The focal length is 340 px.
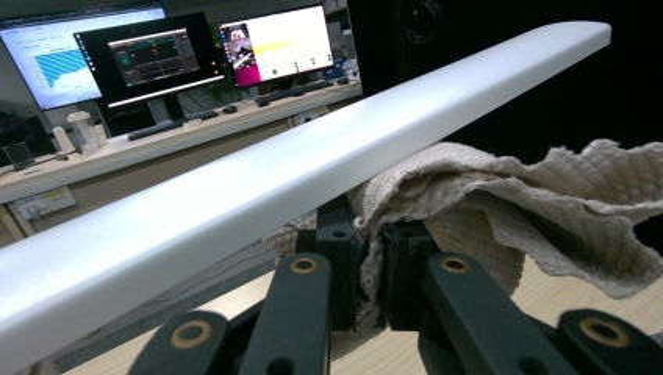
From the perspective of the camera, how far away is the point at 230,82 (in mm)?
1923

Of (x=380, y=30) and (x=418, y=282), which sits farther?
(x=380, y=30)

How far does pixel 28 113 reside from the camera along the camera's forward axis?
12.178 feet

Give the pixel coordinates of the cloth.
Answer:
(548, 211)

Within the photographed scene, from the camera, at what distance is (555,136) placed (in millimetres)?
1115

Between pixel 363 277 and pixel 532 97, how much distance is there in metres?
1.28

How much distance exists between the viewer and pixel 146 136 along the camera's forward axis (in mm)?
1604

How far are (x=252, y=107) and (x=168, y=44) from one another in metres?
0.53

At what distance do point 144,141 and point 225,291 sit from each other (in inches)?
31.33

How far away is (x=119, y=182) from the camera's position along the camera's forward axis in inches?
55.87

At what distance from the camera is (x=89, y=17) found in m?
3.90

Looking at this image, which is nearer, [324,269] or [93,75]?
[324,269]

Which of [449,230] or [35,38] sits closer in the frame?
[449,230]

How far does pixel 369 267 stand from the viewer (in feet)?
0.28

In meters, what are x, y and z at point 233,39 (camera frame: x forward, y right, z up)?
(1.838, -0.529, 0.806)

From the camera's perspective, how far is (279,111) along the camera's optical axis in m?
1.63

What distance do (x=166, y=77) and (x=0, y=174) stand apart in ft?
2.71

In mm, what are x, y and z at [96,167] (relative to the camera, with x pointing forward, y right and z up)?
(1349, -941, 80)
